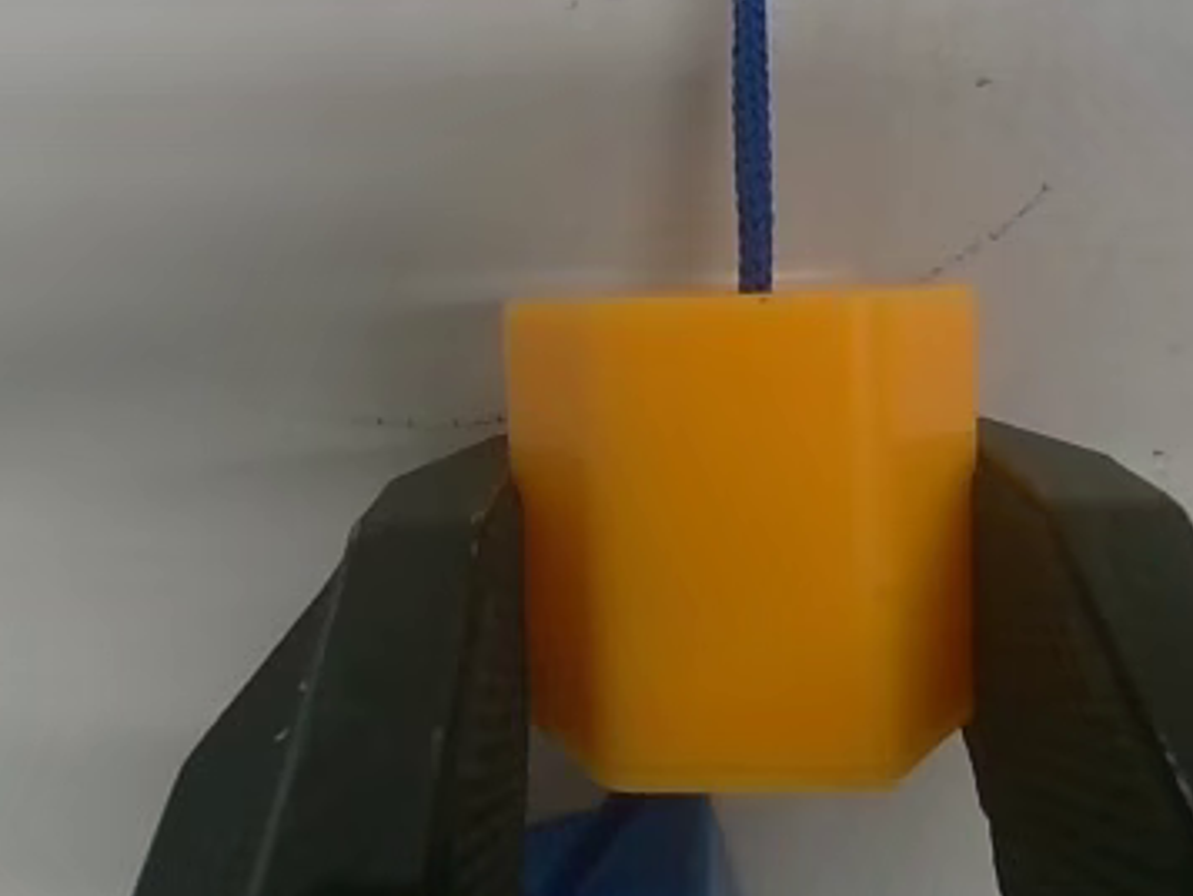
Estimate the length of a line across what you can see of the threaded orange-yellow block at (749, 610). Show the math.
True span: about 3.1 cm
Edge pixels: (739, 294), (755, 785)
Span in the image = sqrt((755 - 739)^2 + (785 - 294)^2) = 491 px
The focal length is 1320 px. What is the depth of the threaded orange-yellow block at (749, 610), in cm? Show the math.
Depth = focal length * true span / span in the image = 1320 * 3.1 / 491 = 8.3 cm
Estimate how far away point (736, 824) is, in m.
0.108
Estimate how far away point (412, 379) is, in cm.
11.0
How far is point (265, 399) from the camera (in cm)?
11.2
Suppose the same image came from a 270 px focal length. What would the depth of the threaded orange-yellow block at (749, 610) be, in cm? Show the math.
Depth = focal length * true span / span in the image = 270 * 3.1 / 491 = 1.7 cm
